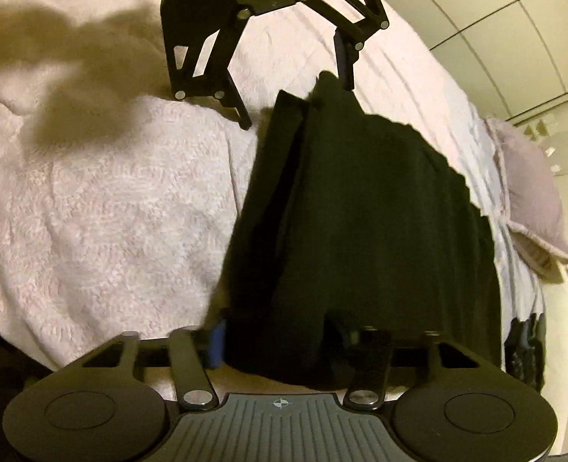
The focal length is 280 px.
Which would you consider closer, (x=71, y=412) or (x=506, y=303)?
(x=71, y=412)

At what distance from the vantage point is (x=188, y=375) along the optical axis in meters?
0.064

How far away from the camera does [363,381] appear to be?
0.063m

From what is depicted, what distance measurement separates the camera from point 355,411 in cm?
5.3

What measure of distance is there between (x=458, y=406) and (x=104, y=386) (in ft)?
0.280

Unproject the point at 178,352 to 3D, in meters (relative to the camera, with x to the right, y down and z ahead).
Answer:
(-0.031, 0.035, 0.074)

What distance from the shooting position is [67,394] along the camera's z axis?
0.147 feet

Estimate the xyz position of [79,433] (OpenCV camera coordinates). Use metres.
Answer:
(-0.042, 0.040, 0.034)

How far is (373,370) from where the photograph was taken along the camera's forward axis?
6.7 centimetres

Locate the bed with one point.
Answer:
(104, 220)

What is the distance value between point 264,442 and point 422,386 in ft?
0.133

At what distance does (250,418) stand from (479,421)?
51mm

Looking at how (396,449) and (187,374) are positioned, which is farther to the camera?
(187,374)

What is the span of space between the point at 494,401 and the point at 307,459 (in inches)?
1.84

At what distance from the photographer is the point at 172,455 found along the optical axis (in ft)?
0.121

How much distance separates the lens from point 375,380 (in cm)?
6.3

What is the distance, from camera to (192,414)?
50 mm

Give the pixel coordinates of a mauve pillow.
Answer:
(527, 198)

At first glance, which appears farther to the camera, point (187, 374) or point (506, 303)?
point (506, 303)
